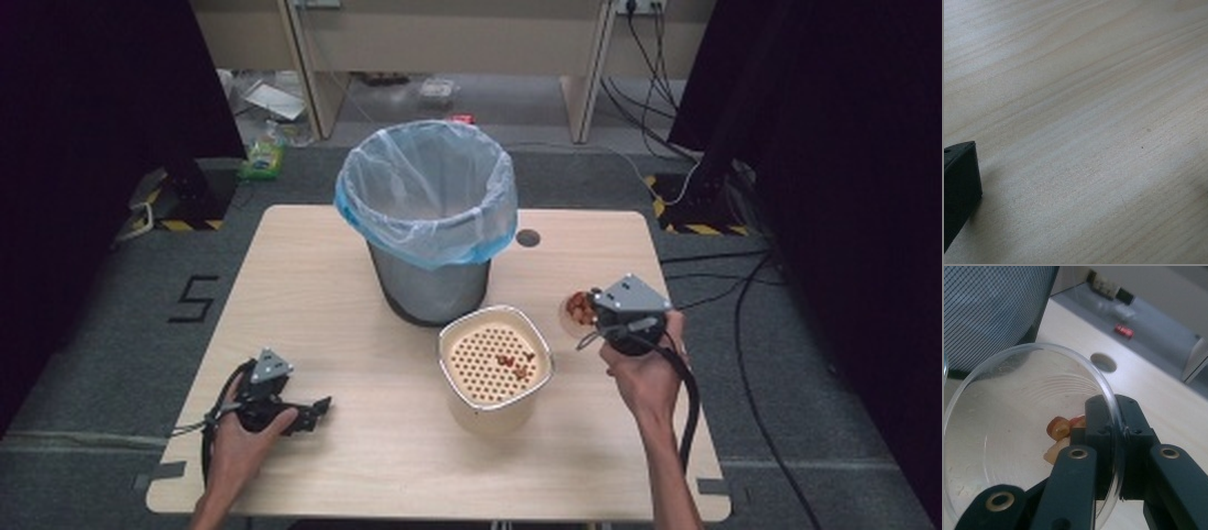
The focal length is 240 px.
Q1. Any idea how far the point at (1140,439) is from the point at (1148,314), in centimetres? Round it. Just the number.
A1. 237

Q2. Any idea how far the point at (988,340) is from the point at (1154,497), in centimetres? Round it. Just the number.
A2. 25

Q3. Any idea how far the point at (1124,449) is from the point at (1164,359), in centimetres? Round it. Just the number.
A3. 188

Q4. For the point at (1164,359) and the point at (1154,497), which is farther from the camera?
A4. point at (1164,359)

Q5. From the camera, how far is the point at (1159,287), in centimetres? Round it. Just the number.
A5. 141

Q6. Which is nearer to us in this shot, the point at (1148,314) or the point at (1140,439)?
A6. point at (1140,439)

